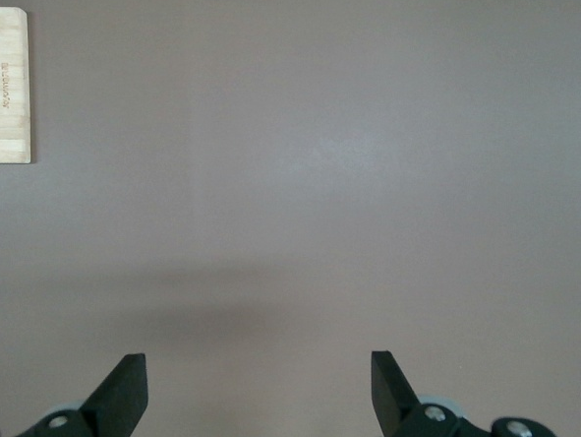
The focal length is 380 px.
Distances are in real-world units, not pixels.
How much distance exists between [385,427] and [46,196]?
0.645 meters

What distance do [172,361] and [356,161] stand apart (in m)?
0.445

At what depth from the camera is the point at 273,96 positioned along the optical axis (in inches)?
23.84

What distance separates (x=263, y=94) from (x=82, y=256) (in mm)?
395

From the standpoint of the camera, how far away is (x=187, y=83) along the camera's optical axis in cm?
60.2

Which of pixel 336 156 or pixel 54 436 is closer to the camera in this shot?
pixel 54 436

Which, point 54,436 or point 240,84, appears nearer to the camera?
point 54,436

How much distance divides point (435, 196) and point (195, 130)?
40.2 centimetres

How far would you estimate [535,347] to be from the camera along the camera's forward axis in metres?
0.630

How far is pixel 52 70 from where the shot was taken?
598 mm

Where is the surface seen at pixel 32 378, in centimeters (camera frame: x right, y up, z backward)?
(-42.9, -26.6, -62.1)

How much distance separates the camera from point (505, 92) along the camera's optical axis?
2.001 ft

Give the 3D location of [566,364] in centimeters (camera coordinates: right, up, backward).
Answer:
(45.8, -24.2, -63.2)

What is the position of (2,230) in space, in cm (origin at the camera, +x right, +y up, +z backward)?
(-47.1, -2.0, -60.9)

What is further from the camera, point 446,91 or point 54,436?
point 446,91

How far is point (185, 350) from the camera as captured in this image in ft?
2.043

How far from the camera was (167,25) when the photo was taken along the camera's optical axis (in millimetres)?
598

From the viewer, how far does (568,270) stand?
62.5 cm

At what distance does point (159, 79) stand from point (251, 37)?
160mm

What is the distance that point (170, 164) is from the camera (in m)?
0.608

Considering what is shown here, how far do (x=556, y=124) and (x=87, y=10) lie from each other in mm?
772
